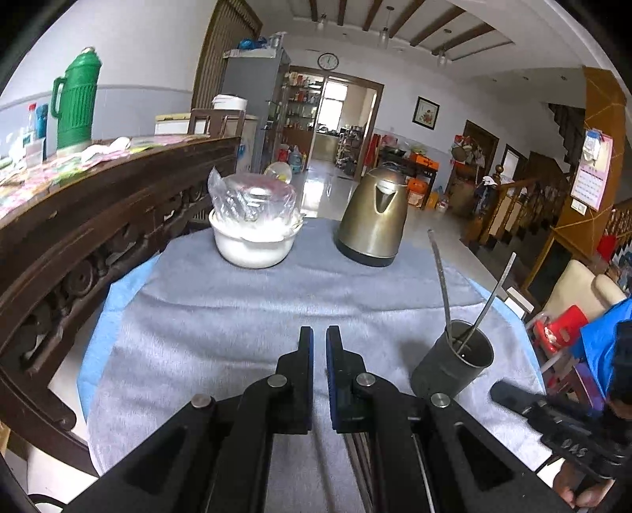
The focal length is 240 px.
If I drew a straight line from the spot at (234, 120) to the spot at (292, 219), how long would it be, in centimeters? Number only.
126.5
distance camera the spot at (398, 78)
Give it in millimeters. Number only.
3146
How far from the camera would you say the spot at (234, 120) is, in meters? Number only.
1.248
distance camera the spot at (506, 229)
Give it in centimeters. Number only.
248.3
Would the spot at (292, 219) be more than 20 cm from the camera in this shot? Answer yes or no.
yes
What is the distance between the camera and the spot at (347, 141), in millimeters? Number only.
4274
